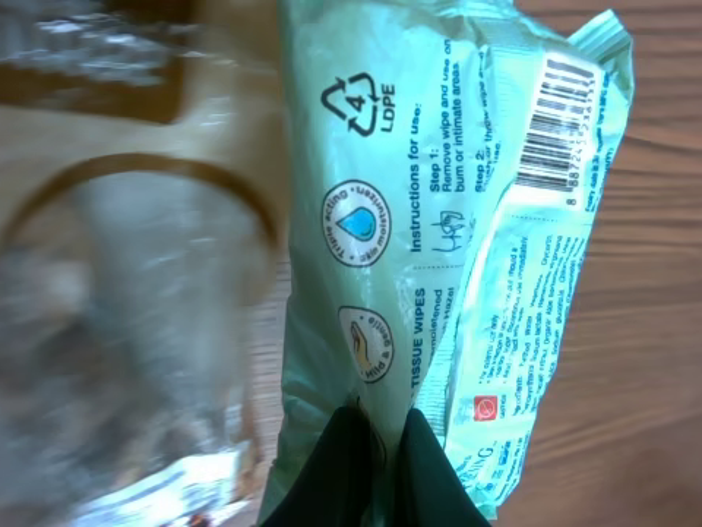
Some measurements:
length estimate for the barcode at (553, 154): 2 cm
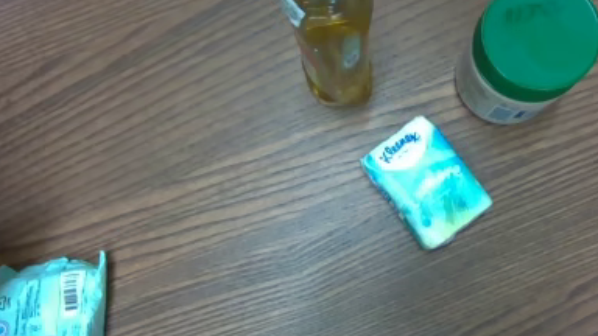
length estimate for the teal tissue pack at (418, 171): 7 cm
